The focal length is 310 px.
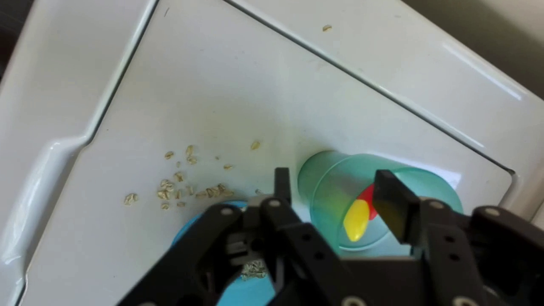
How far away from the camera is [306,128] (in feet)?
1.044

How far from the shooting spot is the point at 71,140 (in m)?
0.289

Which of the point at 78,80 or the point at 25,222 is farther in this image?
the point at 25,222

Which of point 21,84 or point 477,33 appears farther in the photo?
point 477,33

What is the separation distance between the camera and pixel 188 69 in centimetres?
29.0

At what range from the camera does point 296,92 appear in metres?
0.310

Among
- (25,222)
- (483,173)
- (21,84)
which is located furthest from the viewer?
(483,173)

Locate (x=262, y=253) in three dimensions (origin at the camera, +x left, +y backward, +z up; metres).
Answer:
(0.005, -0.120, -0.038)

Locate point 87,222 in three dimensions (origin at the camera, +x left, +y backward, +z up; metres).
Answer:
(0.182, -0.304, -0.067)

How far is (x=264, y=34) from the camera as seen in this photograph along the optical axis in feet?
0.968

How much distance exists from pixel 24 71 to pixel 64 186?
4.21 inches

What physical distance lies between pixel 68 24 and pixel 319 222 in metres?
0.268

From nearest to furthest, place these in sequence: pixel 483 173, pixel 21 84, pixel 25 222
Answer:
pixel 21 84, pixel 25 222, pixel 483 173

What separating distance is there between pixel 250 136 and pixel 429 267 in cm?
24.0

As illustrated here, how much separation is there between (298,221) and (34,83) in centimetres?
28.5

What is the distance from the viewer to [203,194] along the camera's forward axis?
0.312 meters

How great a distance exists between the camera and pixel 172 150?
0.301m

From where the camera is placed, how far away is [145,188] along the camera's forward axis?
304 millimetres

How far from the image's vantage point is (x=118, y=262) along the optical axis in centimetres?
31.5

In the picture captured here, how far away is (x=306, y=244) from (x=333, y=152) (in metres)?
0.234

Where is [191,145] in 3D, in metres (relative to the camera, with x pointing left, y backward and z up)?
(0.081, -0.303, 0.008)

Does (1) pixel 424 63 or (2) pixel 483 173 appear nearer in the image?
(1) pixel 424 63

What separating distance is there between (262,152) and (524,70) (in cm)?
36.2
